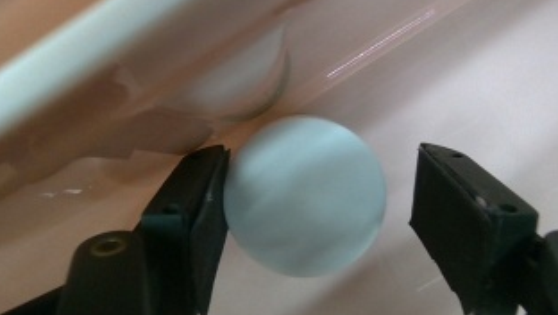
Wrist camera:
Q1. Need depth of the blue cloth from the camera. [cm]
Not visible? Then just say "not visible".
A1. not visible

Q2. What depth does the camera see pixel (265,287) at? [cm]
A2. Approx. 15.6 cm.

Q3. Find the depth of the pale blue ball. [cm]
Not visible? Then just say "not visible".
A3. Approx. 9.2 cm.

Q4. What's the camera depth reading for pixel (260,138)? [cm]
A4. Approx. 9.4 cm.

